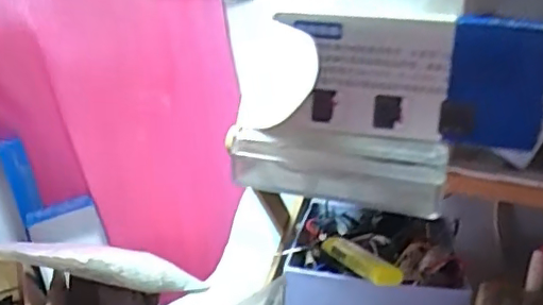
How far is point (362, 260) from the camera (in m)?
0.446
